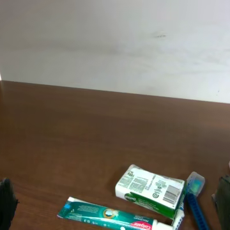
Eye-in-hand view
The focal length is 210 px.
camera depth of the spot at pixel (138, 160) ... 37 centimetres.
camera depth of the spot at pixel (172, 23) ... 52 centimetres.
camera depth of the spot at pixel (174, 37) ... 54 centimetres.
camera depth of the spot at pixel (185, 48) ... 54 centimetres.
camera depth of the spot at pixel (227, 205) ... 8 centimetres.
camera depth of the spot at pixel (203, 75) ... 57 centimetres.
